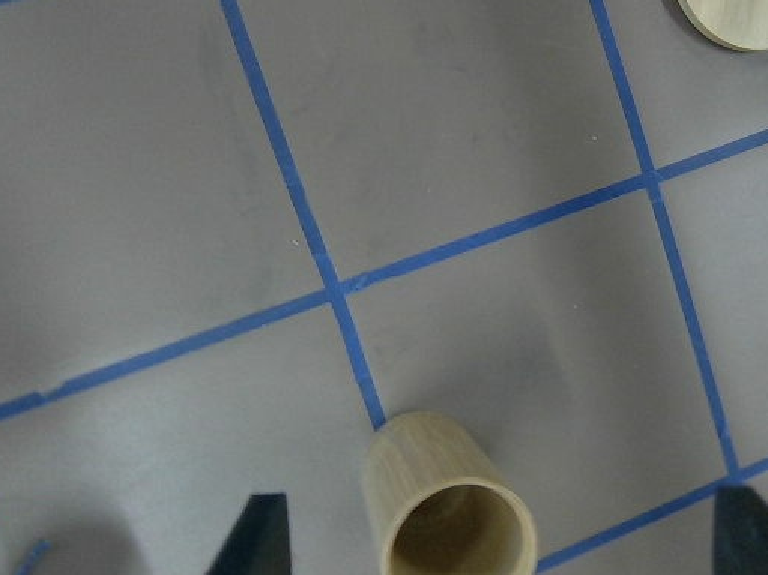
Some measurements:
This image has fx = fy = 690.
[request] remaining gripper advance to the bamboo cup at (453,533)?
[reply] 274 millimeters forward.
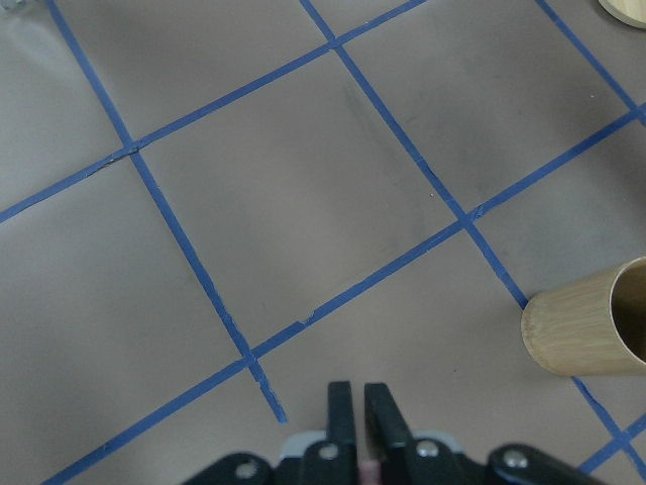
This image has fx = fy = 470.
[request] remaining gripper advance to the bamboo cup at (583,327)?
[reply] 180 millimeters forward.
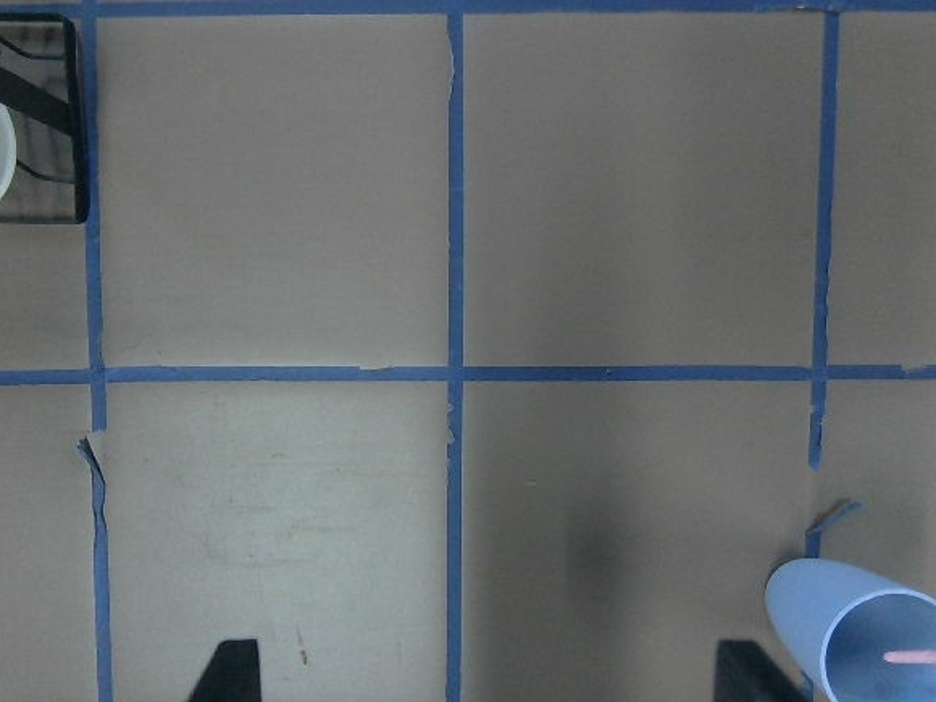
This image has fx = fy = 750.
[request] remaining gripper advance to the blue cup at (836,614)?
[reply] 253 millimeters forward.
